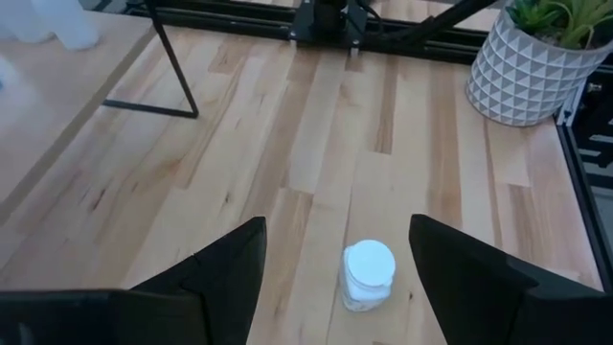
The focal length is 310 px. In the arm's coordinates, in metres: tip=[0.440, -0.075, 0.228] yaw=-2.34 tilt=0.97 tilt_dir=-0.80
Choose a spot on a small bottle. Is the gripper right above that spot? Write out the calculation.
Small bottle: pixel (20, 19)
Spot straight below the gripper: (313, 336)
Offset right in the image: about -0.282 m
Offset up in the image: about 0.243 m
Image right, in the arm's axes = (cos(yaw), sin(yaw)) = (cos(-2.34), sin(-2.34)) = (-0.696, -0.718)
Image up, in the arm's axes = (-sin(yaw), cos(yaw)) = (0.718, -0.696)
Move = offset right * image right + offset up * image up = -0.282 * (-0.696, -0.718) + 0.243 * (0.718, -0.696) = (0.371, 0.033) m
New position = tip + move = (0.440, -0.075) + (0.371, 0.033) = (0.811, -0.042) m
Distance to move = sqrt(0.371^2 + 0.033^2) = 0.372 m
Lined up (within 0.02 m)? 0.372 >= 0.02, so no
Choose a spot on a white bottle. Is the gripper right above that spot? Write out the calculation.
White bottle: pixel (369, 263)
Spot straight below the gripper: (313, 336)
Offset right in the image: about 0.043 m
Offset up in the image: about 0.042 m
Image right, in the arm's axes = (cos(yaw), sin(yaw)) = (cos(-2.34), sin(-2.34)) = (-0.696, -0.718)
Image up, in the arm's axes = (-sin(yaw), cos(yaw)) = (0.718, -0.696)
Move = offset right * image right + offset up * image up = 0.043 * (-0.696, -0.718) + 0.042 * (0.718, -0.696) = (0.000, -0.060) m
New position = tip + move = (0.440, -0.075) + (0.000, -0.060) = (0.440, -0.135) m
Distance to move = sqrt(0.000^2 + (-0.060)^2) = 0.060 m
Lined up (within 0.02 m)? 0.060 >= 0.02, so no
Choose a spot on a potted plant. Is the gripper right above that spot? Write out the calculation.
Potted plant: pixel (548, 46)
Spot straight below the gripper: (313, 336)
Offset right in the image: about 0.265 m
Offset up in the image: about 0.275 m
Image right, in the arm's axes = (cos(yaw), sin(yaw)) = (cos(-2.34), sin(-2.34)) = (-0.696, -0.718)
Image up, in the arm's axes = (-sin(yaw), cos(yaw)) = (0.718, -0.696)
Move = offset right * image right + offset up * image up = 0.265 * (-0.696, -0.718) + 0.275 * (0.718, -0.696) = (0.013, -0.382) m
New position = tip + move = (0.440, -0.075) + (0.013, -0.382) = (0.453, -0.457) m
Distance to move = sqrt(0.013^2 + (-0.382)^2) = 0.382 m
Lined up (within 0.02 m)? 0.382 >= 0.02, so no
